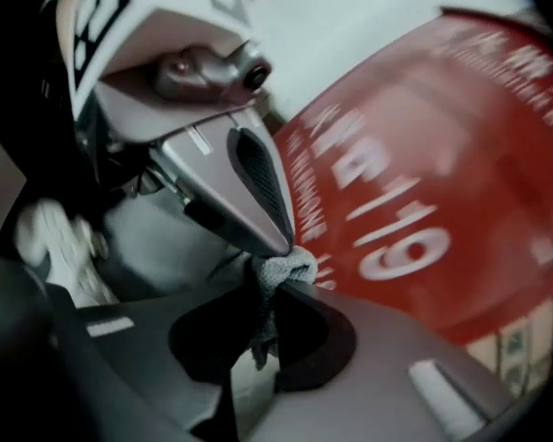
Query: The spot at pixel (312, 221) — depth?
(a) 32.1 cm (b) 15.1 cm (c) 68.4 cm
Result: b
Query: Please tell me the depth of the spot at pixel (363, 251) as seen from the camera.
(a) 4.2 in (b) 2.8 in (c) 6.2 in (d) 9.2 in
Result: a
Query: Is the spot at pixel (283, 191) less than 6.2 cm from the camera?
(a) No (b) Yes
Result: a
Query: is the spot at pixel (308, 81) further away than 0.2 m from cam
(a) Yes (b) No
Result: a
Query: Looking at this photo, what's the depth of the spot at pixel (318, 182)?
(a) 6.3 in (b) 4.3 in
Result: a
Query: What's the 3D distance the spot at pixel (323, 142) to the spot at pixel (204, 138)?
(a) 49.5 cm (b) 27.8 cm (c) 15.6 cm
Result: c
